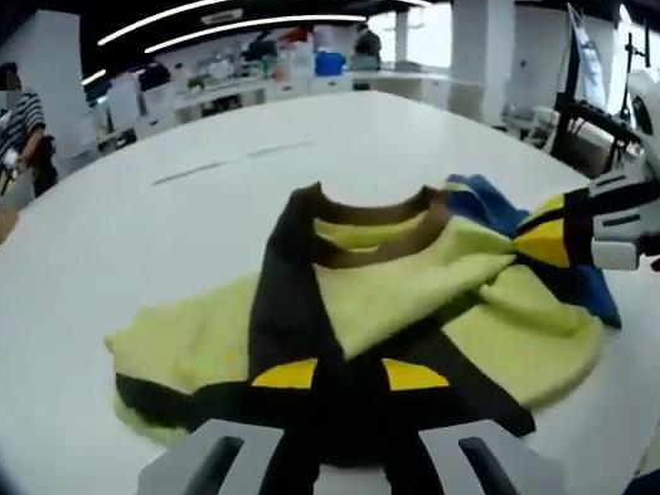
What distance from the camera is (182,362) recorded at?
0.132 metres

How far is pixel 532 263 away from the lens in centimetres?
16.2

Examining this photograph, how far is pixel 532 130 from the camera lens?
68.15 inches

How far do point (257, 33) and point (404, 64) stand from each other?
11.250 feet

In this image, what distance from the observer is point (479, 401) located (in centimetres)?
10.1

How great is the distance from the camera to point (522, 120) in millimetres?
2175

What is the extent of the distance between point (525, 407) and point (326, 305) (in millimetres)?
131

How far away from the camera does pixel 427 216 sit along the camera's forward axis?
20.0 cm

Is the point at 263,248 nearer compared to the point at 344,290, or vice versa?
the point at 344,290

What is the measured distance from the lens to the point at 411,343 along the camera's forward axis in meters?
0.139

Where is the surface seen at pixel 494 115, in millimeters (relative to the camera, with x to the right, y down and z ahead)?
(2330, -1931, 2976)

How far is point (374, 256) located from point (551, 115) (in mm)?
2143

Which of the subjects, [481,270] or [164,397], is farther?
[481,270]

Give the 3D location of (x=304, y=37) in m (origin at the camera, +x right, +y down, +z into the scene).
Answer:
(-0.665, -4.632, 4.545)

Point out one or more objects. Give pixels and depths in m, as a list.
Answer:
- garment (377, 299): 0.150 m
- white table (161, 217): 0.285 m

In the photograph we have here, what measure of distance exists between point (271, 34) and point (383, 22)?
2.443m

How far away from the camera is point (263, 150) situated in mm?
426

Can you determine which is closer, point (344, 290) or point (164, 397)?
point (164, 397)
